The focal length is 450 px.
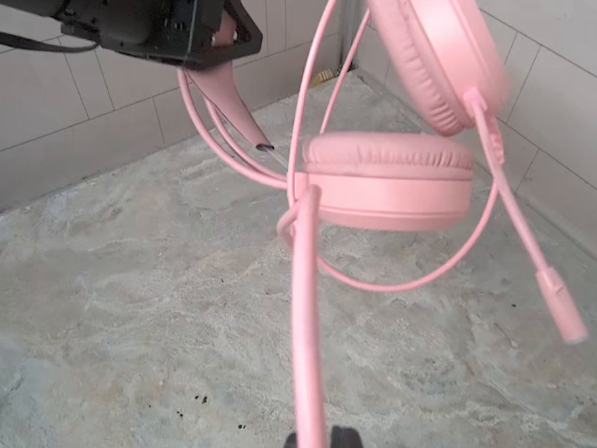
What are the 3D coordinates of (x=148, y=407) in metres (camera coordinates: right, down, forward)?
(-0.150, 0.173, 0.483)

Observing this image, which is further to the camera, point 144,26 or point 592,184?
point 592,184

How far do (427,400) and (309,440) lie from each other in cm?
45.9

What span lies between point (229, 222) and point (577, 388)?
0.457 m

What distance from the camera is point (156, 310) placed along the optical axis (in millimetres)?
547

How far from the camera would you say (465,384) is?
0.500 m

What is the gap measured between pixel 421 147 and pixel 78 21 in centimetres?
19.6

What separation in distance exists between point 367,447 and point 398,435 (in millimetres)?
34

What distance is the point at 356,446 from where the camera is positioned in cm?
8.8

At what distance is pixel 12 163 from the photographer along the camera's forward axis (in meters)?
0.656

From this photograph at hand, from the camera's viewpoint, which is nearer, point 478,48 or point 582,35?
point 478,48

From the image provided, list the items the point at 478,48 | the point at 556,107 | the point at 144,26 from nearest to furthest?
the point at 478,48 < the point at 144,26 < the point at 556,107

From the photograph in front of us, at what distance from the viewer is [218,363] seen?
51.0cm

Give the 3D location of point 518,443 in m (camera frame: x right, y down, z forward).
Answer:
(0.227, 0.209, 0.464)

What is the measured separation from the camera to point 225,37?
1.083 ft

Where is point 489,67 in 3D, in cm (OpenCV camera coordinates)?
(9.8, -7.5, 22.4)

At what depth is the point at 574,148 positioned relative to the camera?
58.7 cm

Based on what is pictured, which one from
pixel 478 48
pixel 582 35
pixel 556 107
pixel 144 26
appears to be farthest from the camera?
pixel 556 107

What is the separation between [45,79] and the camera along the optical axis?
61.0 cm

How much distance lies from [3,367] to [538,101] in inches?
27.95

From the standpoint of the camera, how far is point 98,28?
261 mm

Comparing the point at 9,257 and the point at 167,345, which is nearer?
the point at 167,345

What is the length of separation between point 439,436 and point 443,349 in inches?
3.49
